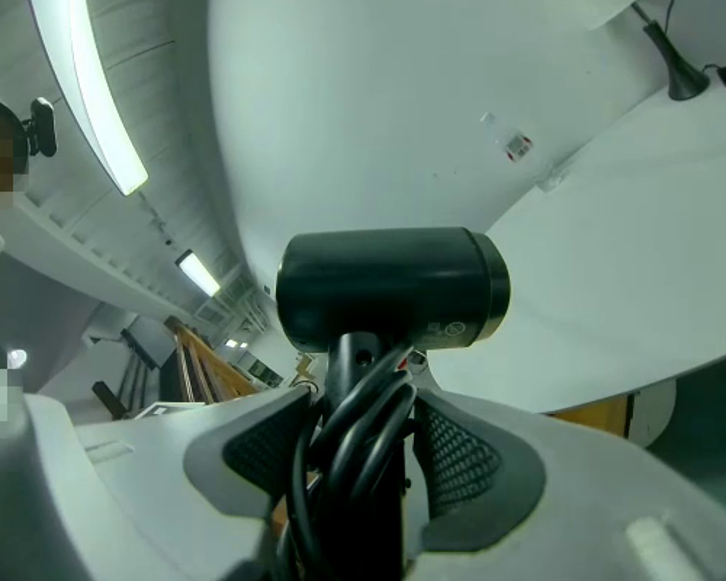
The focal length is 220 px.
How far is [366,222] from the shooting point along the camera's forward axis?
1019 millimetres

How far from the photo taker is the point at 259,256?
257.5cm

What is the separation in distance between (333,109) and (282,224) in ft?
3.46

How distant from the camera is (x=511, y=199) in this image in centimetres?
54.8

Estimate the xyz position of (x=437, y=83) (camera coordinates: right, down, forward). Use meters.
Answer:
(0.193, -0.522, 0.408)

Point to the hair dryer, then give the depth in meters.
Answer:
[394, 291], 0.110 meters

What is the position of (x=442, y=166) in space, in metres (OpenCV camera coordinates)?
(0.247, -0.383, 0.599)

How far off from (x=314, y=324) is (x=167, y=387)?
4.78 m

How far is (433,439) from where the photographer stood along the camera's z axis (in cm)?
8.8

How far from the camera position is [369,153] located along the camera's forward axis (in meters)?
0.70

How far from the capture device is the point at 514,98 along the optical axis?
0.34 meters

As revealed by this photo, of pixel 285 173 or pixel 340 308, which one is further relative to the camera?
pixel 285 173

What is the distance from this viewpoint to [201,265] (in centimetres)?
219.6

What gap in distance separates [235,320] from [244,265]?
1815mm

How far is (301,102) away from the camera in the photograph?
64.2 cm

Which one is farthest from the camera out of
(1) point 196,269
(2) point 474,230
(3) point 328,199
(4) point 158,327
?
(4) point 158,327

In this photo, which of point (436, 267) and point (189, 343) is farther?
point (189, 343)

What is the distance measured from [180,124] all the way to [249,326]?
4.42m
